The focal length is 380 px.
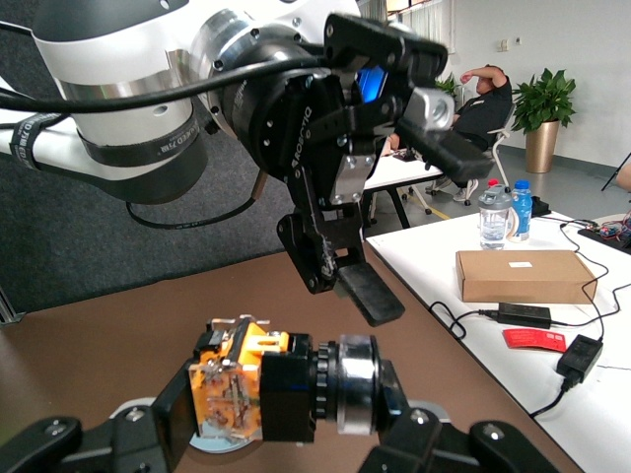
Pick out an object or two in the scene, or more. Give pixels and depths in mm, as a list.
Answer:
- switch (265, 386): 126 mm

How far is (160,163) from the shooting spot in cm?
28.3

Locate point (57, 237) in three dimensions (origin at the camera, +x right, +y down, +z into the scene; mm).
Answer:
(-834, -1, 1211)

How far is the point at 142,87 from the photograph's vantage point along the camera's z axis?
0.252 metres

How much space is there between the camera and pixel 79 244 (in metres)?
1.232

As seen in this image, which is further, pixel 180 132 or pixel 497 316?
pixel 497 316

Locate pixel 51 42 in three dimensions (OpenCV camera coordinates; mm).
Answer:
(-164, -120, 232)

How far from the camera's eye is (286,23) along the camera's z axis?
0.266 metres

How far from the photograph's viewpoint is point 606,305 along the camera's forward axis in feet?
2.890

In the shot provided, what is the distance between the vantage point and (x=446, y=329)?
0.887 m

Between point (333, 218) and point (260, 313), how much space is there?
2.718 ft

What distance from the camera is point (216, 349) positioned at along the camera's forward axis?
13.4cm

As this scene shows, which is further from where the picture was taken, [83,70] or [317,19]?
[317,19]

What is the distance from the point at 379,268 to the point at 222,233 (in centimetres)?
55.0

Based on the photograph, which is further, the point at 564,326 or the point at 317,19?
the point at 564,326

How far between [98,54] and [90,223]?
115.1cm

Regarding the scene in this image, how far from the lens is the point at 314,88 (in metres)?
0.226

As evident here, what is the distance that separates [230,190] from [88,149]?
1015 millimetres
